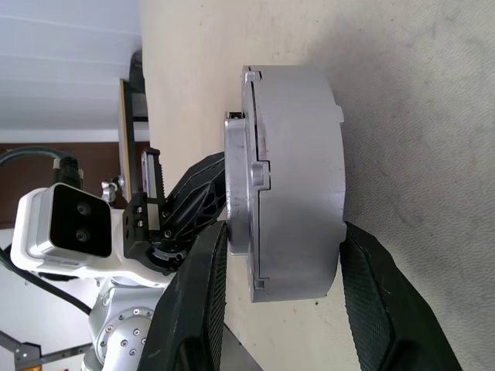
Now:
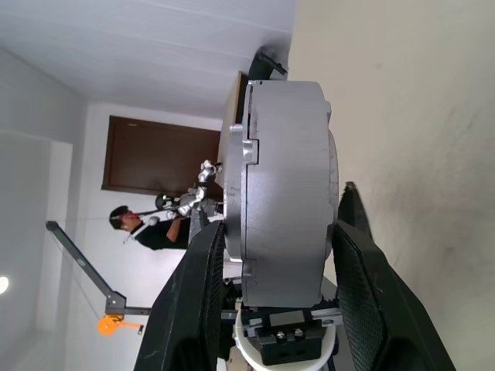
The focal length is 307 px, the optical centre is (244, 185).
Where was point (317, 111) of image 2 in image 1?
moved
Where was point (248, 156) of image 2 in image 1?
moved
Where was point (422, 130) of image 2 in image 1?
[210, 138]
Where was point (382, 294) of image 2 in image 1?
on the gripper
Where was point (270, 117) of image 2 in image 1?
moved
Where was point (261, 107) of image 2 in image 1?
moved
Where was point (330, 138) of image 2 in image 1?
moved
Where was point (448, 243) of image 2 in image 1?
hidden
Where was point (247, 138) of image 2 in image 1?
moved
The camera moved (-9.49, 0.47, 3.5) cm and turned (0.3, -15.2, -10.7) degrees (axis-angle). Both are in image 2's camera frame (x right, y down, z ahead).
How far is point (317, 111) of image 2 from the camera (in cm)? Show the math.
In image 1: it moved, so can't triangulate
Depth by eye: about 9.4 cm
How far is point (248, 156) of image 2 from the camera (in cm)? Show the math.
In image 1: it moved, so can't triangulate
Depth by eye: about 8.9 cm
